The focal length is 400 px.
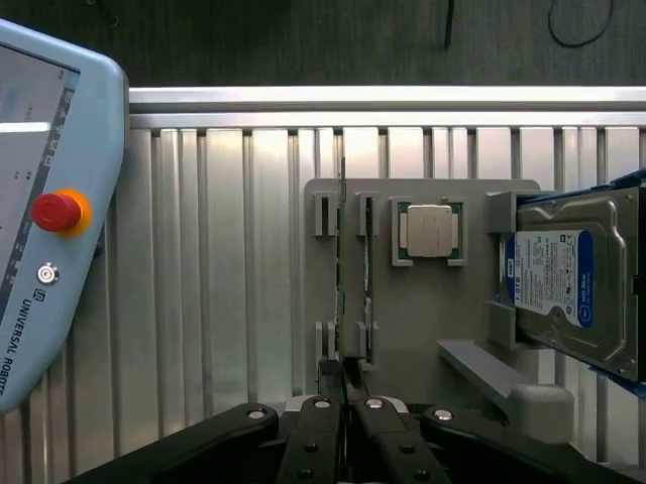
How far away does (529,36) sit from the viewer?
1204 mm

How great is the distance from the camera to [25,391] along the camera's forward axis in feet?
1.03

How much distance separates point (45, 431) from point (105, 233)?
18.2 centimetres

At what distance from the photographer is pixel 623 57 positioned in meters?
1.22

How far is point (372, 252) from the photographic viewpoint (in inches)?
13.53

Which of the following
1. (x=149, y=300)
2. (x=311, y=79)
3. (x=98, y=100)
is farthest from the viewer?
(x=311, y=79)

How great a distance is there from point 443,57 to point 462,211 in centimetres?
104.2

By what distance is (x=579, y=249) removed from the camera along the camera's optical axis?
241 mm

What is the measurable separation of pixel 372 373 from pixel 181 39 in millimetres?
1174

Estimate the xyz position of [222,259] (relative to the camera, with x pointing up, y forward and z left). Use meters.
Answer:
(-0.011, 0.347, 0.087)

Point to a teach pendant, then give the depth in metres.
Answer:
[40, 202], 0.283 metres

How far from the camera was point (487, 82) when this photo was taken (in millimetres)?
1196

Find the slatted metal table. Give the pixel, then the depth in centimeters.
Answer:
(233, 251), 34.8 centimeters

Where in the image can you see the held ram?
[343, 251]

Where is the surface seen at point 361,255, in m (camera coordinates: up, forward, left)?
(-0.008, 0.344, -0.034)

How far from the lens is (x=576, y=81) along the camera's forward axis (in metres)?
1.21

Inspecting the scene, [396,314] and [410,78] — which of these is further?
[410,78]

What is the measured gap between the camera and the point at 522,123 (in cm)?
35.5

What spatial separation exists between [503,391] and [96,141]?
0.33 meters

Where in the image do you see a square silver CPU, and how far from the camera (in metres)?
[430, 230], 0.332 metres

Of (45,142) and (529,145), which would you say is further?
(529,145)

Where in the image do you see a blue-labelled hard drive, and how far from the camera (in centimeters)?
(570, 277), 24.9 centimeters
